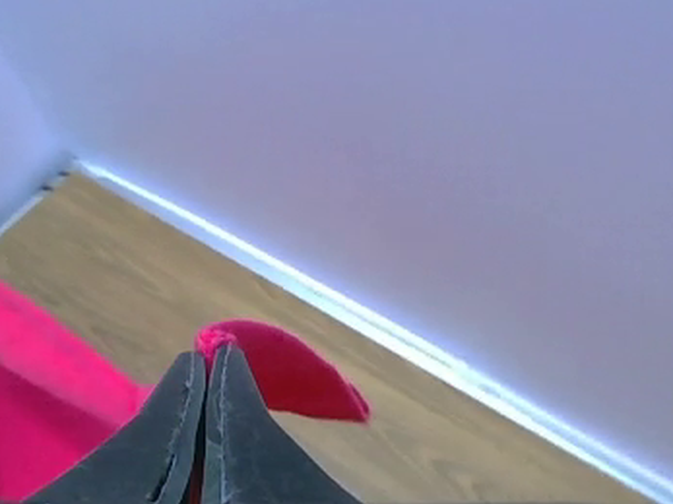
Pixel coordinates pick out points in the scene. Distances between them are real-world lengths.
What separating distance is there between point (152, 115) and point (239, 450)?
679 millimetres

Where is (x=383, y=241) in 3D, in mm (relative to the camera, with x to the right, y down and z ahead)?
(34, -8, 601)

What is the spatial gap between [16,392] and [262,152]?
0.35 metres

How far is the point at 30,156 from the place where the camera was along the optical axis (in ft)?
3.20

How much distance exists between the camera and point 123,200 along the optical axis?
0.88 meters

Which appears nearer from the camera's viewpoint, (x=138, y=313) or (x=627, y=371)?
(x=627, y=371)

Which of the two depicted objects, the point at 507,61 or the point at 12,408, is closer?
the point at 507,61

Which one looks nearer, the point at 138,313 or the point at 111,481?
the point at 111,481

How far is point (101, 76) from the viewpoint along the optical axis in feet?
2.44

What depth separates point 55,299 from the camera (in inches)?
31.39

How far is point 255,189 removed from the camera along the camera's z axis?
2.267 feet

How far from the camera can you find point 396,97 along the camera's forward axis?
1.528ft

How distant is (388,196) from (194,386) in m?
0.44

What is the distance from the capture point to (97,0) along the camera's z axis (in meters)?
0.63

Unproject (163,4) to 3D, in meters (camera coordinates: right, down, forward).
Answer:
(-0.130, -0.186, 0.569)

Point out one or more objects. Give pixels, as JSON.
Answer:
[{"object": "cloth", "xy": [284, 361]}]

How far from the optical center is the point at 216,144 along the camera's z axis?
2.226ft

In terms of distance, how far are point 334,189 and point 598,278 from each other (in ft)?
0.69
